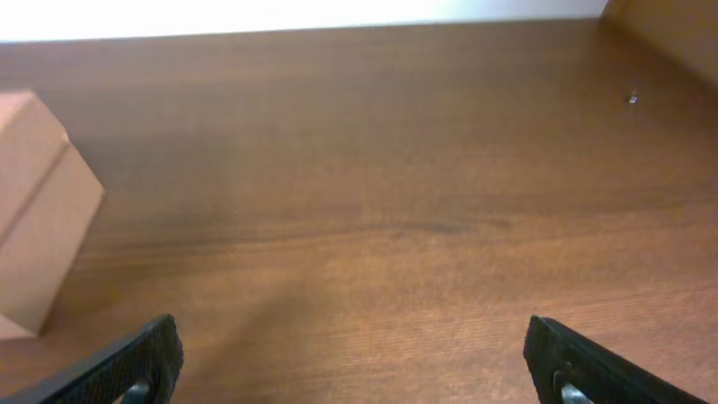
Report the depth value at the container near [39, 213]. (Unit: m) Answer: Its depth is about 0.246 m.
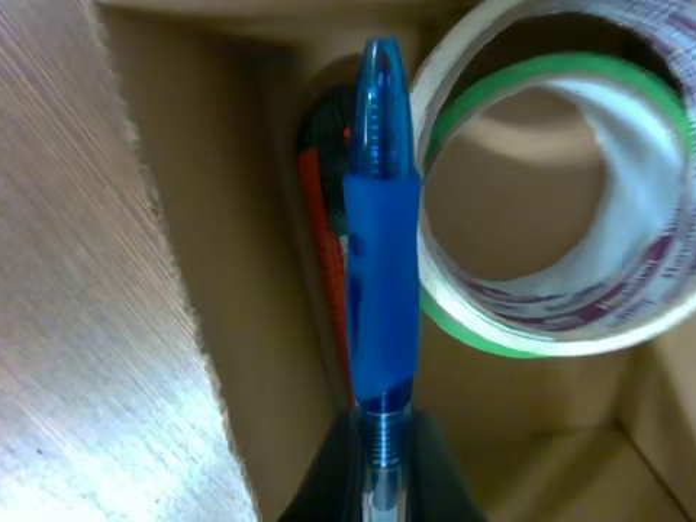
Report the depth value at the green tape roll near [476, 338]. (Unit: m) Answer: Its depth is about 0.121 m.
